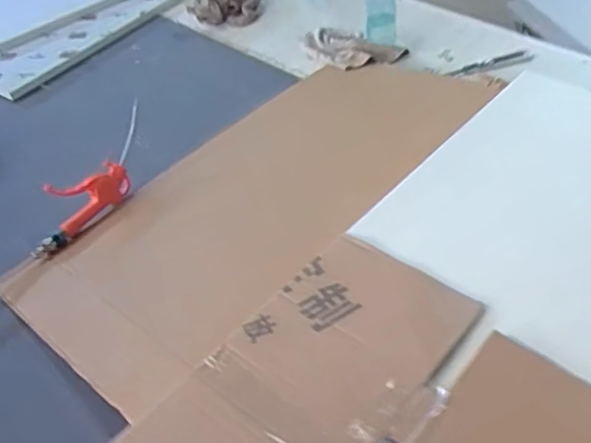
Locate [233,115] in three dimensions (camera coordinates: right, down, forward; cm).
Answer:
(-12.4, -21.6, 131.3)

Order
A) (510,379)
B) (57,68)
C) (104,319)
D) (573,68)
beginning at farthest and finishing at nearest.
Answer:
1. (57,68)
2. (573,68)
3. (104,319)
4. (510,379)

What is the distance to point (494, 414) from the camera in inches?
22.54

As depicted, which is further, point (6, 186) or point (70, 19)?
point (70, 19)

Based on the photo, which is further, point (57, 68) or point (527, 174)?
point (57, 68)

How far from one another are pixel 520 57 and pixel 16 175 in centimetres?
101.4

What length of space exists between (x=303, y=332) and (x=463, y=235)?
367mm

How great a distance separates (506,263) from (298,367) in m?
0.42

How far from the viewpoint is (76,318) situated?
34.57 inches

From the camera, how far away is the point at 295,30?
1.40m

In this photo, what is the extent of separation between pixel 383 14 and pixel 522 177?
1.645 ft

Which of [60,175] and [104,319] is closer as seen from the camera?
[104,319]

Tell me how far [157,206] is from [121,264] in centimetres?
11.1

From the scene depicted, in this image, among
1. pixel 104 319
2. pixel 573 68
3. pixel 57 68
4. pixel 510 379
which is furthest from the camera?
pixel 57 68

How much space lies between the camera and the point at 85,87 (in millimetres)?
1351

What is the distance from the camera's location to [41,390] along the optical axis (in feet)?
2.83

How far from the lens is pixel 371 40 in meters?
1.27

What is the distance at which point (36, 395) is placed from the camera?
0.86 m

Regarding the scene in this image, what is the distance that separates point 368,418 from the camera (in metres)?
0.59

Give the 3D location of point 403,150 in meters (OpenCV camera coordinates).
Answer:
(0.156, -0.102, 0.909)

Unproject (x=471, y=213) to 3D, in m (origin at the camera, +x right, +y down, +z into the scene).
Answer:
(0.262, -0.012, 0.926)

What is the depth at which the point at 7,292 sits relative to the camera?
3.093ft

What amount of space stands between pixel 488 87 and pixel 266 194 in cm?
45.1
